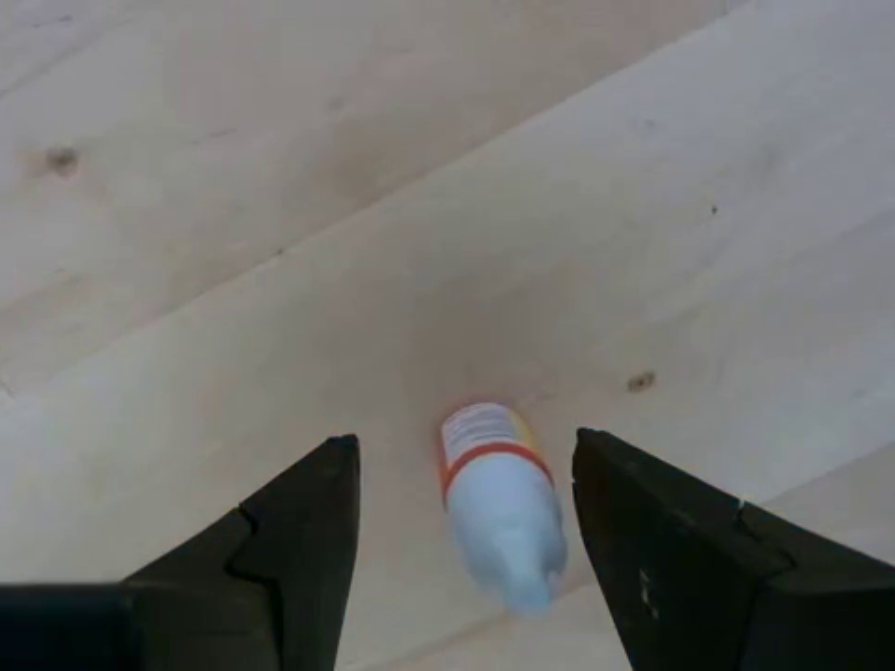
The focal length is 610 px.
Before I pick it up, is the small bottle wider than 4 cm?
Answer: no
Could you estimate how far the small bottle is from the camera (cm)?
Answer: 9.3
